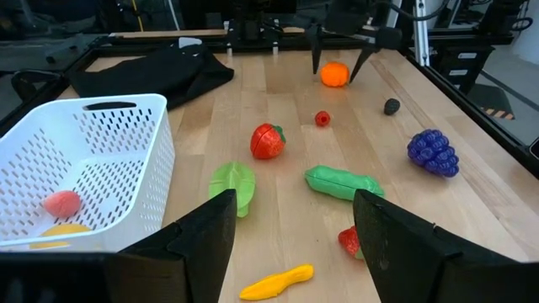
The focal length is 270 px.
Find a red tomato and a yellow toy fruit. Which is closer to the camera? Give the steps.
Red tomato: pixel (268, 140), depth: about 34.4 cm
Yellow toy fruit: pixel (270, 286), depth: about 23.2 cm
Compare the depths: 23.2 < 34.4
Closer: yellow toy fruit
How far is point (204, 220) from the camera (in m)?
0.075
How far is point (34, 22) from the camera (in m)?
2.474
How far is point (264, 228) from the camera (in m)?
0.286
